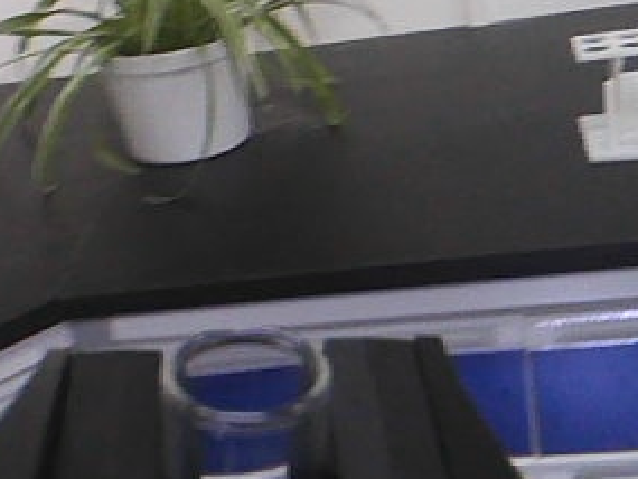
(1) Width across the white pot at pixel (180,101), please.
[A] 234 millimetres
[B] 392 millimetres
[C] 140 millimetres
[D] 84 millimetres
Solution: C
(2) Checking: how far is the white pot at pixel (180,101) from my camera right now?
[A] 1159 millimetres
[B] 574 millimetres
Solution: A
